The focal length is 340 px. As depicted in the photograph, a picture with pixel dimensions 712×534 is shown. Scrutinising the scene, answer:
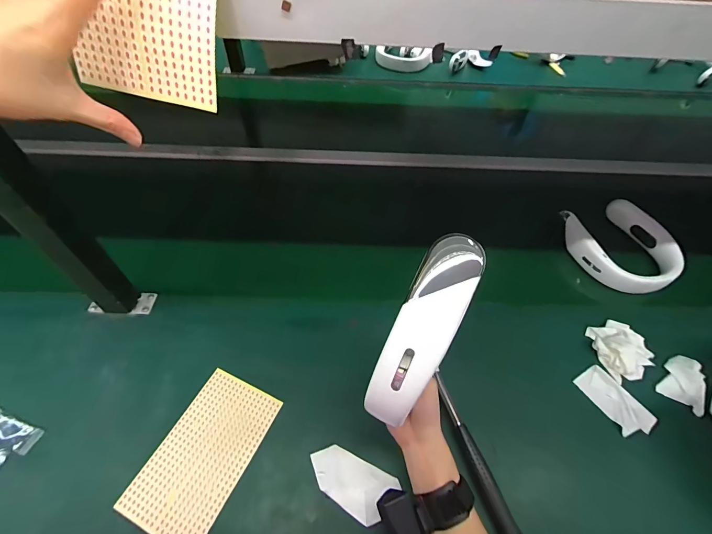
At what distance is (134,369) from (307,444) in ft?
0.927

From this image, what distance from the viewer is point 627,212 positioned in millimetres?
698

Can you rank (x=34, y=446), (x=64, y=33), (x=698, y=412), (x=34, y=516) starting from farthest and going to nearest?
(x=698, y=412), (x=34, y=446), (x=34, y=516), (x=64, y=33)

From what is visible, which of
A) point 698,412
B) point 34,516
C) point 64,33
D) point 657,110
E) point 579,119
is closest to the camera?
point 64,33

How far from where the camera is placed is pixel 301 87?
1.143 meters

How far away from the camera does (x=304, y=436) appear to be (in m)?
0.458

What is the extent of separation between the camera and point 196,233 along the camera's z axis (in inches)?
28.83

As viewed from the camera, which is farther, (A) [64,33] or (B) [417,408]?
(B) [417,408]

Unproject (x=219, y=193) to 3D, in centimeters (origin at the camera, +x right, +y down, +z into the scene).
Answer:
(-29.5, -15.8, 74.1)

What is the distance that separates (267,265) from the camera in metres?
0.768

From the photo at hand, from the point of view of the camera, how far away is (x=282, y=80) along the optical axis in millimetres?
1133

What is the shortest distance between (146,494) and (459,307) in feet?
1.417

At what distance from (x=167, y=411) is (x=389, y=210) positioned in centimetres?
114.6

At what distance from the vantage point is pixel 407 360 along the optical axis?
0.985ft

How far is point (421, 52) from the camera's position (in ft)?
3.691

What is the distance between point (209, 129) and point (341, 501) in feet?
3.960

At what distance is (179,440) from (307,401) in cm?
17.0

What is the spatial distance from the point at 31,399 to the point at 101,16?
502 millimetres

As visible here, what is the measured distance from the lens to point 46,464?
429mm

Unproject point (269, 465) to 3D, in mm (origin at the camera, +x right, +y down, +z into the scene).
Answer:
(-110, 251, 434)

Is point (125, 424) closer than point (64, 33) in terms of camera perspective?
No

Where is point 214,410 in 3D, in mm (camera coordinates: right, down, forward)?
(-195, 198, 473)

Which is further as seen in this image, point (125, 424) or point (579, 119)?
point (579, 119)
